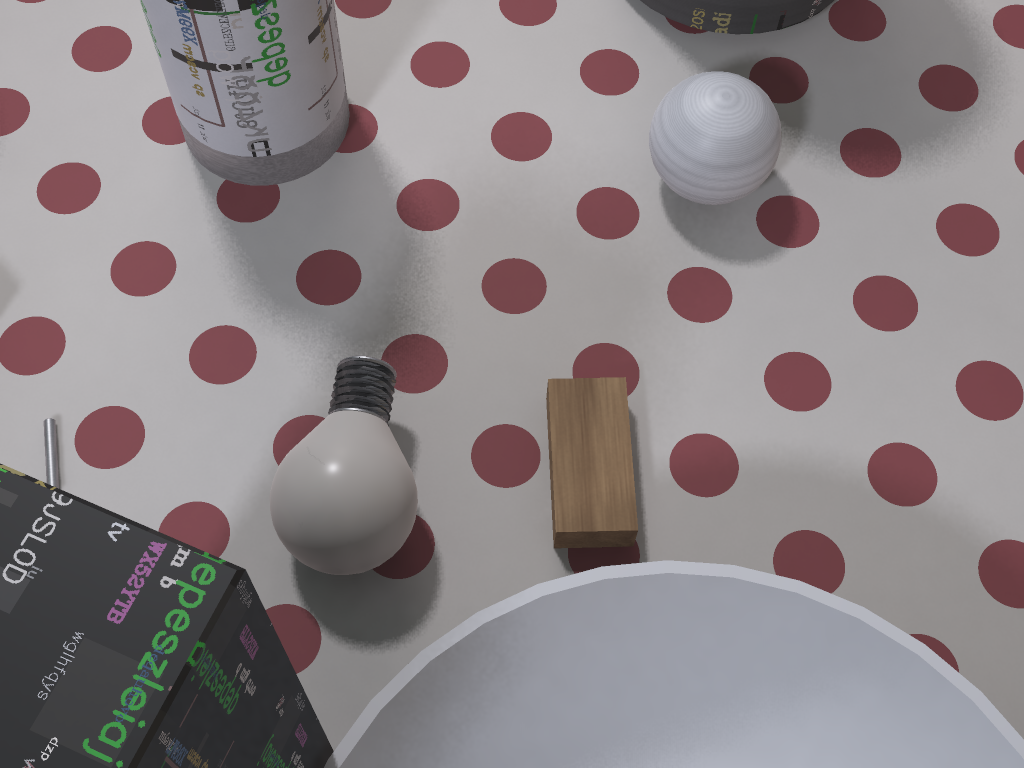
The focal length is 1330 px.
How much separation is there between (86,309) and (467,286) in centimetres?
11.3

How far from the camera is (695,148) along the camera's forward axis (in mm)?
386

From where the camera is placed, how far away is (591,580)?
0.299 m

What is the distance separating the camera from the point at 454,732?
307 mm

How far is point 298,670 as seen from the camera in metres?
0.346

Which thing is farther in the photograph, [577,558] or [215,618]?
[577,558]

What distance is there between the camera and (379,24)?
447 mm

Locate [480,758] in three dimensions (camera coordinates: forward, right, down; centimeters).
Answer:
(31.4, -0.7, 8.9)

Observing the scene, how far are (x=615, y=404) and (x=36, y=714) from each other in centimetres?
22.0

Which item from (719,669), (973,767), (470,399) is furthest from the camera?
(470,399)

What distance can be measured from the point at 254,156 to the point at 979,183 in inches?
8.96

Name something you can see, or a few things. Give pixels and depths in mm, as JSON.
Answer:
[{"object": "ball", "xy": [715, 137], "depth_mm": 383}]

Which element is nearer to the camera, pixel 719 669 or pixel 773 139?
pixel 719 669

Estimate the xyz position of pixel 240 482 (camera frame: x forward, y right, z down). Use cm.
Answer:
(37.0, -7.6, 2.7)

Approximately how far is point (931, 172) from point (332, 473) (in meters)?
0.220

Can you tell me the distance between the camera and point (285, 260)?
40.3 centimetres

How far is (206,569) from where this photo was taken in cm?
18.1

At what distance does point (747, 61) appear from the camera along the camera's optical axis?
44.2cm
